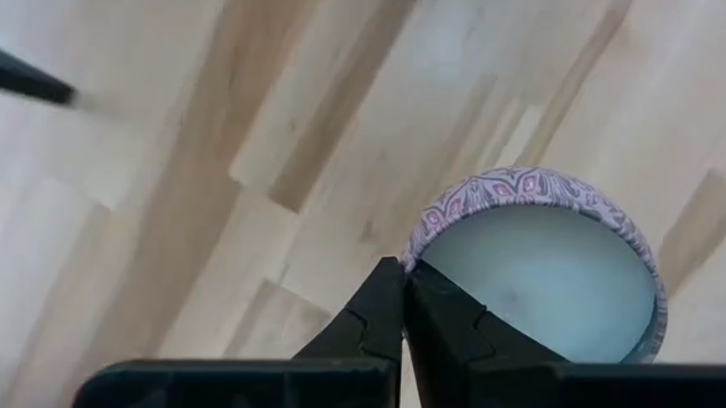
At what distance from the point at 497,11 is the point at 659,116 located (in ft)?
0.35

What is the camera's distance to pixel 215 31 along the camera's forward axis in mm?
212

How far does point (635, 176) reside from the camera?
0.22 metres

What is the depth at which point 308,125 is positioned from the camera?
216mm

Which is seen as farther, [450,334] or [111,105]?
[111,105]

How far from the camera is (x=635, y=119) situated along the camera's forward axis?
0.710 feet

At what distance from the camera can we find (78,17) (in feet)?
0.69

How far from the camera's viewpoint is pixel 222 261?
222 mm

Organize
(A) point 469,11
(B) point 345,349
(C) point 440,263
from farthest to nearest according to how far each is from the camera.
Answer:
(A) point 469,11 → (C) point 440,263 → (B) point 345,349

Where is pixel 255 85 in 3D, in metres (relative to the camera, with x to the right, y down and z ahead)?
(-0.057, -0.063, 0.214)

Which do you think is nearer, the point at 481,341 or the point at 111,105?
the point at 481,341

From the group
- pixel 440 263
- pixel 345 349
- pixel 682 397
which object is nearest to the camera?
pixel 682 397

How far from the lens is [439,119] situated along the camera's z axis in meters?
0.22

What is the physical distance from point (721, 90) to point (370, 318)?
25.4 centimetres

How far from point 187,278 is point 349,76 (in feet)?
0.47

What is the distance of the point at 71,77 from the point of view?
0.21 metres

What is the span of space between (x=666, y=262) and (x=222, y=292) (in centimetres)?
25.1

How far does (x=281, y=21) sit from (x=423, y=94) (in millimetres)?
84

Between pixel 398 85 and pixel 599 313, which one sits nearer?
pixel 599 313

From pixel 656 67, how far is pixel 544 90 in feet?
0.20

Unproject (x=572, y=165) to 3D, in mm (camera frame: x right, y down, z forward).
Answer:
(114, -21, 218)

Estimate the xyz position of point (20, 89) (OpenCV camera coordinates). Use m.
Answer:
(-0.157, -0.052, 0.183)

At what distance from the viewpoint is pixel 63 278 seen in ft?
0.73
